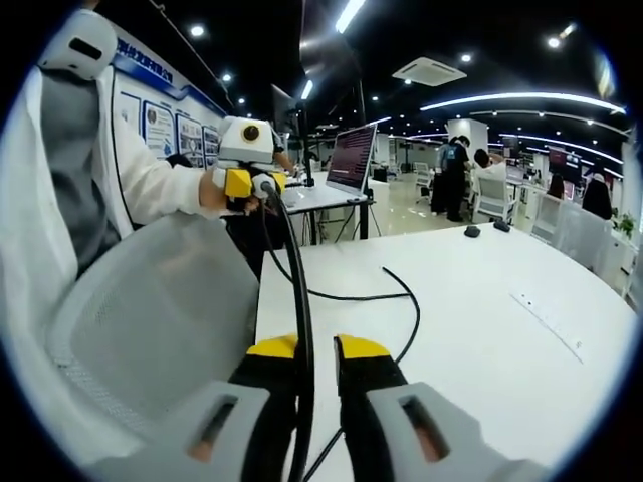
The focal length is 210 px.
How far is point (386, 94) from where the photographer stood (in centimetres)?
365.7

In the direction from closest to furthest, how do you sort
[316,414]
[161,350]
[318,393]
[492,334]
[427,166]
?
[161,350] < [316,414] < [318,393] < [492,334] < [427,166]

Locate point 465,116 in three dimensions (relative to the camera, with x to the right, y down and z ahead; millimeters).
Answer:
(3954, -3446, 4048)

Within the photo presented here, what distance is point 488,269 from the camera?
46.4 centimetres

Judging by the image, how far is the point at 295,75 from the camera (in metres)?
2.802

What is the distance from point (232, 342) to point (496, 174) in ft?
8.874

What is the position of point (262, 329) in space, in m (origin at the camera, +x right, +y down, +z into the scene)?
(-0.108, 0.160, 0.352)

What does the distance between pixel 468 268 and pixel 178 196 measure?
2.290ft

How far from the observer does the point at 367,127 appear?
2.064 ft

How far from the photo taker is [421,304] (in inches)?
15.23

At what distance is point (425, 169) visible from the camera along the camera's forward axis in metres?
3.810

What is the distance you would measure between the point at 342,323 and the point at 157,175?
1.425 feet

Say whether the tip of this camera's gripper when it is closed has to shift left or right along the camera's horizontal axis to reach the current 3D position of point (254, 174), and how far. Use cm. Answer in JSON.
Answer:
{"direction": "left", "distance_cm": 8.9}

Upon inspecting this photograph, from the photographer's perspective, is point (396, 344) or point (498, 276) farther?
point (498, 276)

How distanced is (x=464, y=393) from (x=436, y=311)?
0.189m

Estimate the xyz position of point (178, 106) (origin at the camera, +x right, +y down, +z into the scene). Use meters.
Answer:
(-1.793, -1.693, 1.779)

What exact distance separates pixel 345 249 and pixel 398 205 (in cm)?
393.8

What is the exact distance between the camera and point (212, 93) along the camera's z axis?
103.79 inches

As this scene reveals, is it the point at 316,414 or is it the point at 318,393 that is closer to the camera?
the point at 316,414

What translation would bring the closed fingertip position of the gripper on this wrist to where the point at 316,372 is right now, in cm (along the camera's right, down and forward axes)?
(-1.1, 12.8, 14.2)

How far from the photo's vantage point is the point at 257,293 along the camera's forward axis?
1.557ft

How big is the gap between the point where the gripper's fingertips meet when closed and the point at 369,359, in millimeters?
47

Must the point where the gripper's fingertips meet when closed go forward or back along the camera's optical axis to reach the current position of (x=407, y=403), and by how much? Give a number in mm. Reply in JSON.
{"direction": "back", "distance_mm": 74}

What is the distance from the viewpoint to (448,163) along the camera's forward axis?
2662 mm

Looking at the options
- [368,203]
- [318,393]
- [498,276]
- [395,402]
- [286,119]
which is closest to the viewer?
[395,402]

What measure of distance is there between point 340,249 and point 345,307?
0.272 m
